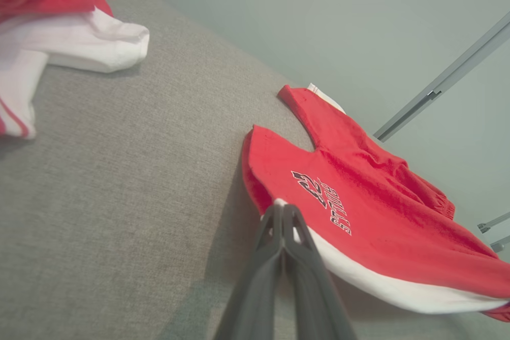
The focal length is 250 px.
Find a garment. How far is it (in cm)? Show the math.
Location: (394, 245)
Edge pixels: (260, 126), (483, 311)
Apparent size = sqrt((483 - 260)^2 + (311 - 126)^2) = 290 px
Real size: about 25.2 cm
Distance from the camera = focal length * real size / apparent size = 250 * 25.2 / 290 = 21.7 cm
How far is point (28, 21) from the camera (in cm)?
13.8
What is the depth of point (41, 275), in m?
0.102
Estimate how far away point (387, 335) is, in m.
0.208
